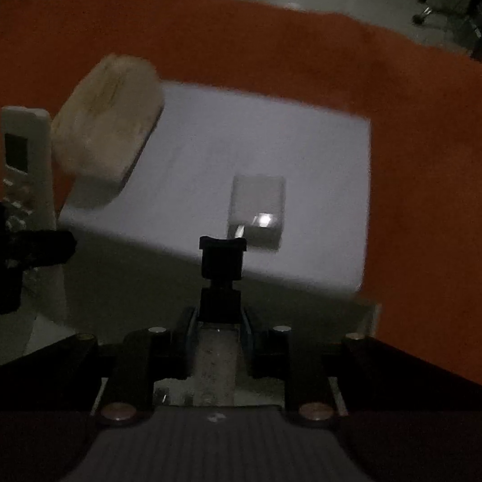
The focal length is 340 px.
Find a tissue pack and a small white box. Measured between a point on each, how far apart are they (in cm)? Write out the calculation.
Tissue pack: pixel (107, 130), depth ≈ 35.3 cm
Small white box: pixel (258, 211), depth ≈ 35.2 cm
Gap in the image plane ≈ 19.3 cm
Depth gap = 35.3 − 35.2 = 0.1 cm
Total distance = √(gap in the image plane² + depth gap²) = √(19.3² + 0.1²) = 19.3 cm
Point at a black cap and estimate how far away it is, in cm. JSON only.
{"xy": [222, 256], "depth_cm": 13.2}
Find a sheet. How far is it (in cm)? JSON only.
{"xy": [310, 148], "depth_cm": 40.4}
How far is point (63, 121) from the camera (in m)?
0.319
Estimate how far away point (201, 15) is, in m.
0.573
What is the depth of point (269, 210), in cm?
35.4
